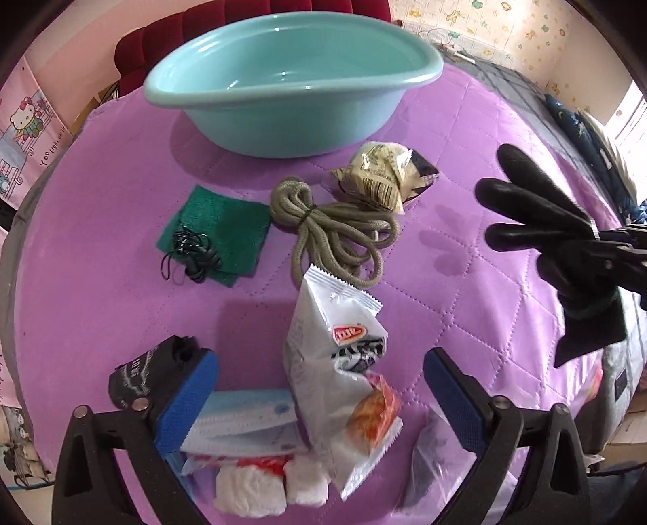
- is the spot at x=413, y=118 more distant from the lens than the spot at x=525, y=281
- yes
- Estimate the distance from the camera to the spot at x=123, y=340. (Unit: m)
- 0.149 metres
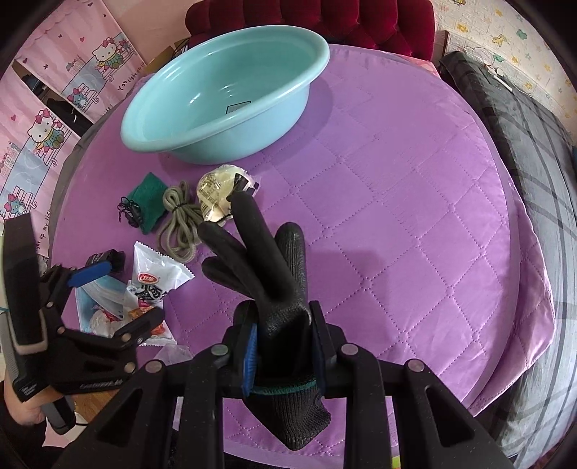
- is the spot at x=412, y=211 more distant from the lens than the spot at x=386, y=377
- yes
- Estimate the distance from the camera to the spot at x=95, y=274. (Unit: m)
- 0.179 metres
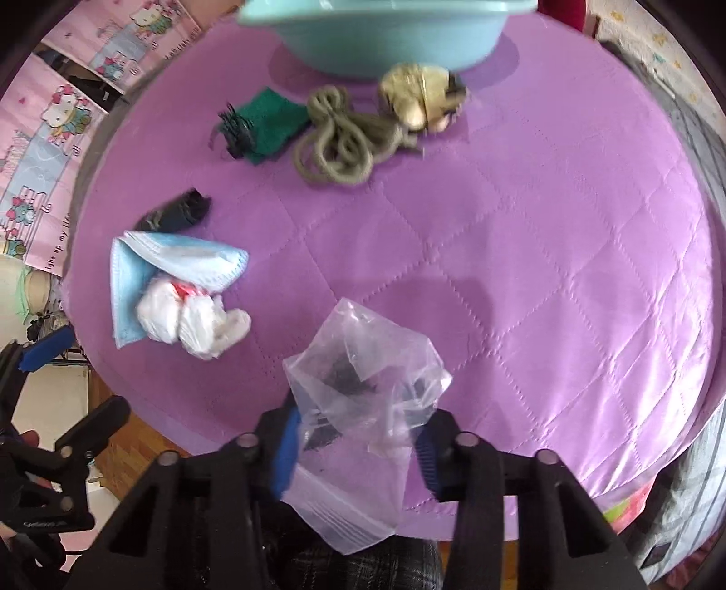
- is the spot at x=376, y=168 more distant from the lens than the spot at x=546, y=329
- yes
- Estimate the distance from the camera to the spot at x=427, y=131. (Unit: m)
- 0.157 metres
